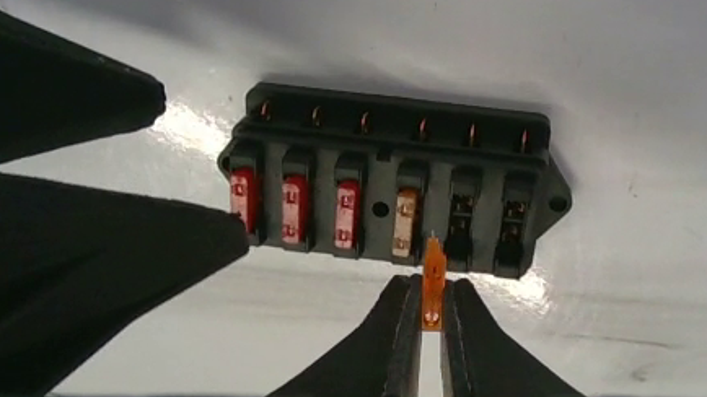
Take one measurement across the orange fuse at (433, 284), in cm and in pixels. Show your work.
Physical size ≈ 2.1 cm
Opposite edges: (431, 331), (436, 238)
Size in the image = √((436 − 431)² + (331 − 238)²) = 93 px
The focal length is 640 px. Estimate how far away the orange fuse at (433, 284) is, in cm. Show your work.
Distance = focal length × physical size / size in the image = 640 × 2.1 / 93 = 14.5 cm
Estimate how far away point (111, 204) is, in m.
0.12
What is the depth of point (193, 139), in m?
0.22
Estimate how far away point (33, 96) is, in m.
0.15
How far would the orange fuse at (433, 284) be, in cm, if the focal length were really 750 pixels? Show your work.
Distance = focal length × physical size / size in the image = 750 × 2.1 / 93 = 16.9 cm
